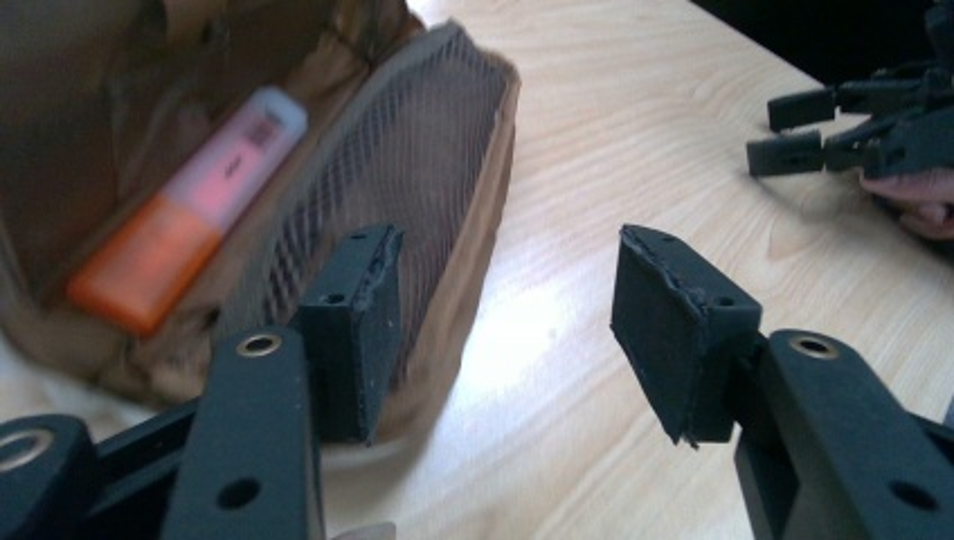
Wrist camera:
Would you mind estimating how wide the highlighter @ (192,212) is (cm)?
2.5 cm
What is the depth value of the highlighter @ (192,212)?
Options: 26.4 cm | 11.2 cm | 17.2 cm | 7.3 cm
17.2 cm
